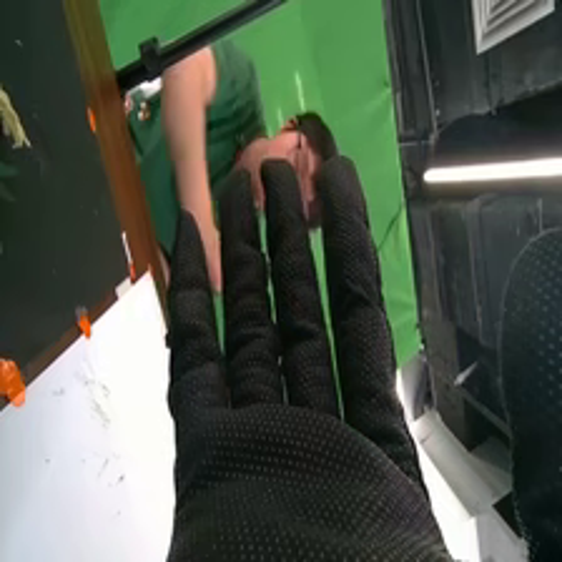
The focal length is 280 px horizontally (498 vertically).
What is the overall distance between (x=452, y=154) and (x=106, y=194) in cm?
227.9

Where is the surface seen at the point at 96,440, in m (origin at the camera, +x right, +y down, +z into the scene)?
(-0.155, 0.075, 0.234)

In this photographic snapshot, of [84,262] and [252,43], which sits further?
[252,43]

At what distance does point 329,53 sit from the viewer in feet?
4.21

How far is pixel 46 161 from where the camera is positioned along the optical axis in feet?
0.79

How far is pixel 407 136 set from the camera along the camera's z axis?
7.774 feet

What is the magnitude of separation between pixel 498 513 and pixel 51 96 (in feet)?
10.30

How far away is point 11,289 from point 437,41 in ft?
7.77

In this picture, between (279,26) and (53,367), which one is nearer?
(53,367)

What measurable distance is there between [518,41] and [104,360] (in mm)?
2078

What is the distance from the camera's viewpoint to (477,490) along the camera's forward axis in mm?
2650

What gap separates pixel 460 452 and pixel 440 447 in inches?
7.48

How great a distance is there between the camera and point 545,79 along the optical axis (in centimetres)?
146.6

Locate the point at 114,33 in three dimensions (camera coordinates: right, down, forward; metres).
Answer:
(-0.707, -0.576, 1.173)

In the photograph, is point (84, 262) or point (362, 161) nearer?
point (84, 262)

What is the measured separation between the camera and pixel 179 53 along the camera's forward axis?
0.46 m

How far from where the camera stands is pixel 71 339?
0.23 meters

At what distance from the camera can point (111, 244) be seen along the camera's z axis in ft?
1.05

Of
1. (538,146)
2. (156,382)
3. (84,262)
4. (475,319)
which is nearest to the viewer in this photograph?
(84,262)

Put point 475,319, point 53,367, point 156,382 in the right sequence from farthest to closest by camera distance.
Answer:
point 475,319
point 156,382
point 53,367

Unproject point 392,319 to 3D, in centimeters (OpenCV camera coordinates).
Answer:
(54.0, 11.4, 140.2)

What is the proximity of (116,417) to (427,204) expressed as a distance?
2389mm

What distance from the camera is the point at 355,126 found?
51.21 inches
